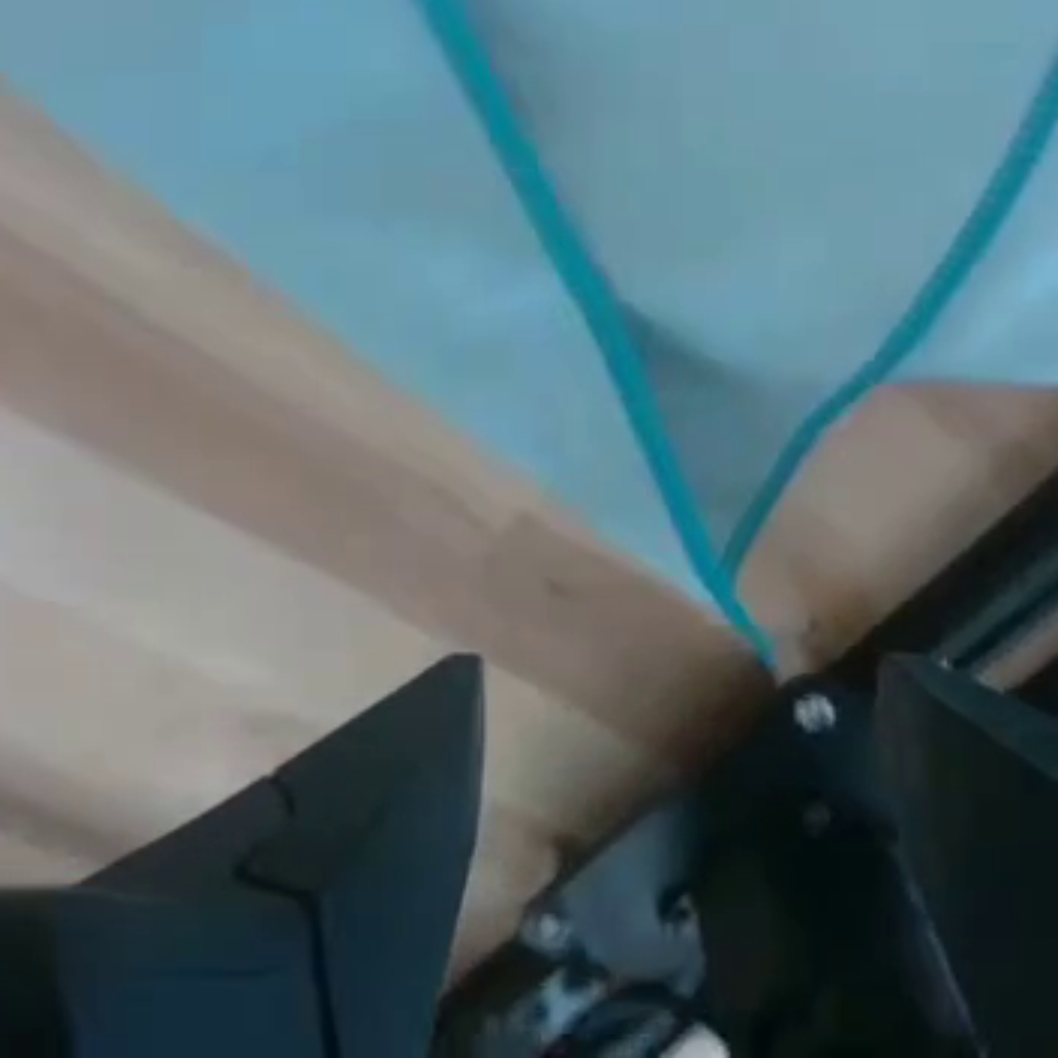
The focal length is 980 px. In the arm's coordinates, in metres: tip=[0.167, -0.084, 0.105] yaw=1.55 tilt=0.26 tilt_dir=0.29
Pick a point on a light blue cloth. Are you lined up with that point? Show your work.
Light blue cloth: pixel (656, 205)
Going straight down, the gripper lands at: (602, 312)
Gap right in the image ≈ 0.012 m
Gap up in the image ≈ 0.018 m
Image right, in the arm's axes = (cos(yaw), sin(yaw)) = (cos(1.55), sin(1.55)) = (0.021, 1.000)
Image up, in the arm's axes = (-sin(yaw), cos(yaw)) = (-1.000, 0.021)
Move = gap right × image right + gap up × image up = 0.012 × (0.021, 1.000) + 0.018 × (-1.000, 0.021) = (-0.018, 0.012) m
New position = tip + move = (0.167, -0.084) + (-0.018, 0.012) = (0.149, -0.072) m
Length of the move = √((-0.018)² + 0.012²) = 0.022 m
Lined up (within 0.02 m)? 0.022 ≥ 0.02, so no
